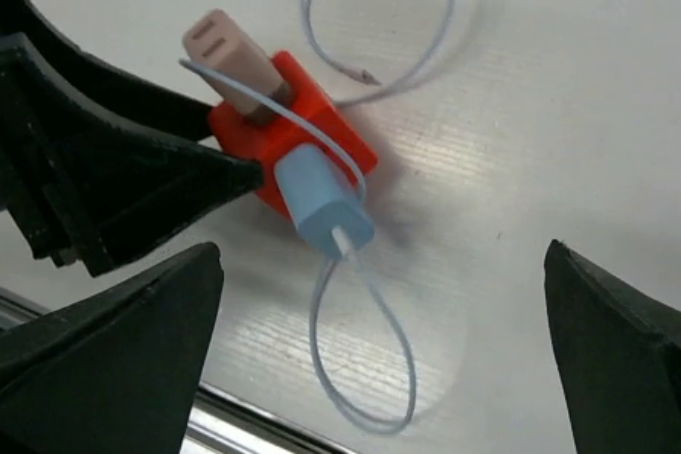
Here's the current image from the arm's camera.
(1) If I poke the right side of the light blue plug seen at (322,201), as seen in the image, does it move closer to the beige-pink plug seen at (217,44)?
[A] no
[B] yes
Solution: B
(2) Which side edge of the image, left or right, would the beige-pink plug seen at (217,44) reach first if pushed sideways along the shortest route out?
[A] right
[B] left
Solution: B
